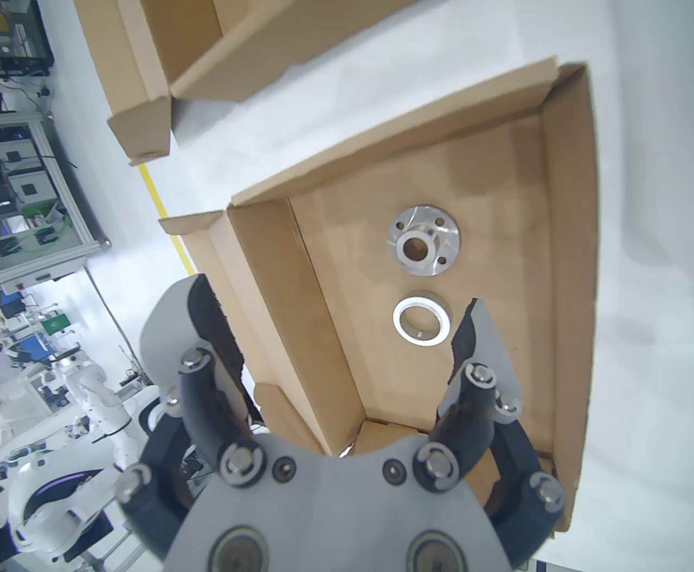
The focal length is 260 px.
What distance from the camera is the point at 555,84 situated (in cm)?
10.2

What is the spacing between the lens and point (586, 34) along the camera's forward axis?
0.114 meters

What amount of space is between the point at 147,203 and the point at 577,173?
212.1cm

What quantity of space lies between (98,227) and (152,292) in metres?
0.788

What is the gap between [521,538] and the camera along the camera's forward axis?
5.5 centimetres

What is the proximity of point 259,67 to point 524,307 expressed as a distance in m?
0.261

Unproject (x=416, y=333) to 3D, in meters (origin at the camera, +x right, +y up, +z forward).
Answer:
(0.073, -0.041, 0.242)

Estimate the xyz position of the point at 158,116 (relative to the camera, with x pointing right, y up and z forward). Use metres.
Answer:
(-0.165, 0.159, 0.226)

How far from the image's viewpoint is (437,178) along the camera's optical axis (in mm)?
180

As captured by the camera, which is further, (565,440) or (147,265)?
(147,265)

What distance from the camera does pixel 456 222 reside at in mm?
187

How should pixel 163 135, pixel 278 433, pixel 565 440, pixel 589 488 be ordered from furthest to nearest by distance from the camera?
pixel 278 433
pixel 163 135
pixel 589 488
pixel 565 440

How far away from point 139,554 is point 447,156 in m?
4.481

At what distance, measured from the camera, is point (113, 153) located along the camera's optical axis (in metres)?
1.618

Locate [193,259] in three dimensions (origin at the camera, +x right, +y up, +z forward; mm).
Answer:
(-240, 51, 426)

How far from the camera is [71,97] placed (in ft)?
5.341

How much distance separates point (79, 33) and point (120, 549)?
5103mm

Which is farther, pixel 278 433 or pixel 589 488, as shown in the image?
pixel 278 433

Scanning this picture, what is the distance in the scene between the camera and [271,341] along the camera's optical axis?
0.298m

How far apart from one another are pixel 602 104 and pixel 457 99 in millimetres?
94

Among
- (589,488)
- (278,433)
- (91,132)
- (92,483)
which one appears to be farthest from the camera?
(91,132)

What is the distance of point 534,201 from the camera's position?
0.520 feet
